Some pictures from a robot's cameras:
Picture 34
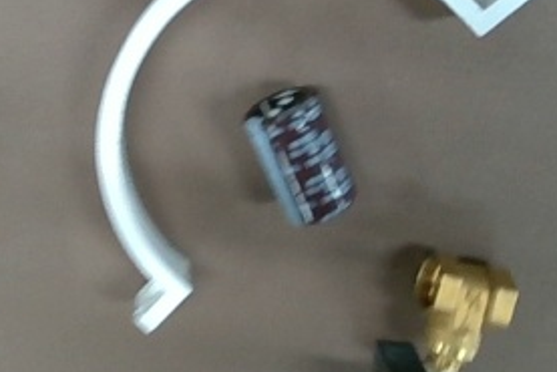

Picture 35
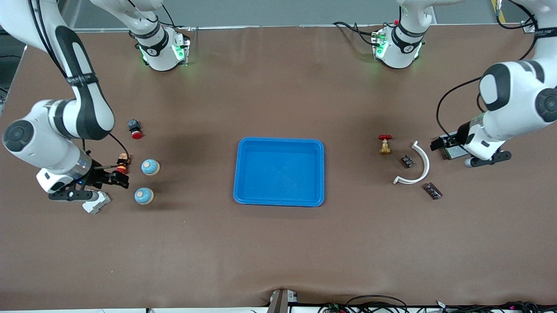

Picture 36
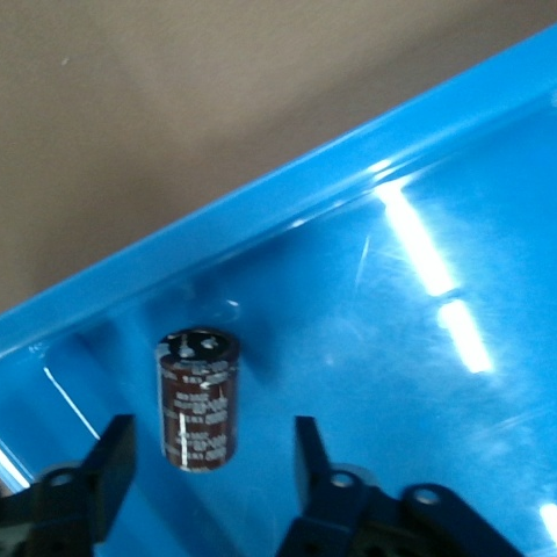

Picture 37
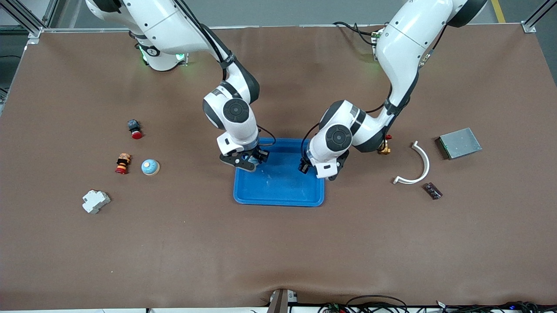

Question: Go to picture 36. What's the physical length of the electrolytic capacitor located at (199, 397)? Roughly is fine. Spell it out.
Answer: Two inches.

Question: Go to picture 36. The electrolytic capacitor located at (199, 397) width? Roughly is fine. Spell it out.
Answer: One inch.

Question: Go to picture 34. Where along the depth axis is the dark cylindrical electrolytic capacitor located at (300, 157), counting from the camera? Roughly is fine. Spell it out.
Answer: Eleven inches.

